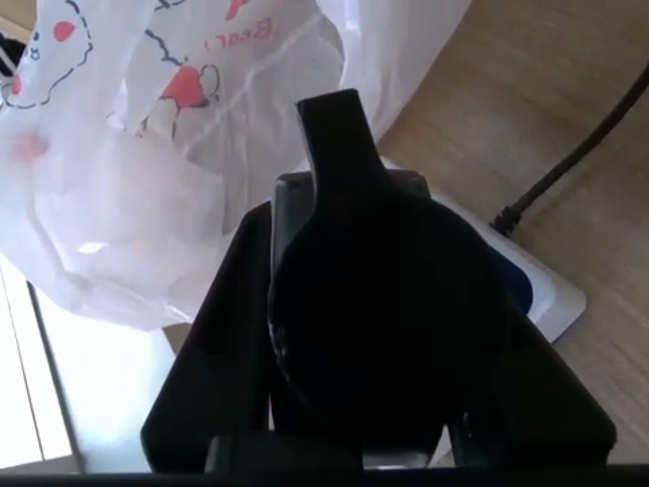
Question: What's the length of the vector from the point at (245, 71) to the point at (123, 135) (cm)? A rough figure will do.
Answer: My estimate is 10 cm.

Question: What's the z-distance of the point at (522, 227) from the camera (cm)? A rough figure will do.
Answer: About 21 cm.

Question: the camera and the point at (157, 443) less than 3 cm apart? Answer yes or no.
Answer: no

